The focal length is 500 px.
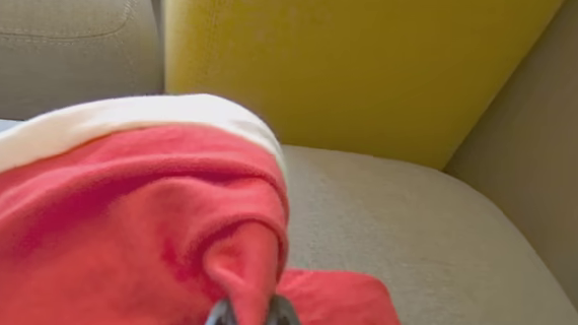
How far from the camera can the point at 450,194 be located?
44.8 centimetres

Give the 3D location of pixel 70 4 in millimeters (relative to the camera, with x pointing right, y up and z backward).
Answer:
(-221, 159, -516)

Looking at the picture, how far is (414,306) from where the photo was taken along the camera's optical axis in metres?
0.314

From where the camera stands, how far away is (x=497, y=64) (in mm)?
476

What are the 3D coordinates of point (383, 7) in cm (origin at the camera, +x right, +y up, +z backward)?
(7.5, 12.1, -43.0)

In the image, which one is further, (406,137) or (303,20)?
(406,137)

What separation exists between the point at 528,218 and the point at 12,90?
1.610 feet

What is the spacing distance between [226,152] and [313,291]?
140mm

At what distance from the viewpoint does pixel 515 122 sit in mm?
477

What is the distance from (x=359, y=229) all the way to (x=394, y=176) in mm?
97

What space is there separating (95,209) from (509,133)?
16.66 inches

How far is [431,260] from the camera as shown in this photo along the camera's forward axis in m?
0.358

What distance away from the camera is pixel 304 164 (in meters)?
0.417

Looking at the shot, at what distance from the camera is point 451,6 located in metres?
0.434

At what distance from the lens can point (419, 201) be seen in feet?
1.374

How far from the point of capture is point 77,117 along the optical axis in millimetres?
161

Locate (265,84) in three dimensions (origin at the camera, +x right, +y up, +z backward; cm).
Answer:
(-2.2, 6.8, -46.9)

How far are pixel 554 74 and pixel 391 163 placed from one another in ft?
0.483

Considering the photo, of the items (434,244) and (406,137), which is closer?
(434,244)

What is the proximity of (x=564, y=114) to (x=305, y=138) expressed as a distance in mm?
217
